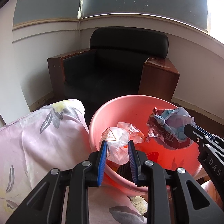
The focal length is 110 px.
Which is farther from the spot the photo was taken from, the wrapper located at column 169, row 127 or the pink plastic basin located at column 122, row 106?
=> The pink plastic basin.
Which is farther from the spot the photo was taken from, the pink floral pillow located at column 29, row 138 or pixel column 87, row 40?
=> Pixel column 87, row 40.
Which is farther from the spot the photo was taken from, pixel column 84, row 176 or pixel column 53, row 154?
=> Pixel column 53, row 154.
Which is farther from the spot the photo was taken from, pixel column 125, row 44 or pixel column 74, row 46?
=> Pixel column 74, row 46.
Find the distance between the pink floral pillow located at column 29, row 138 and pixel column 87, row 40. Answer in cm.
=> Approx. 150.2 cm.
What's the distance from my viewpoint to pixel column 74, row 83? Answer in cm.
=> Approx. 70.1 cm.
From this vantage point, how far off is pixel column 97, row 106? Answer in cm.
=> Approx. 64.6 cm.
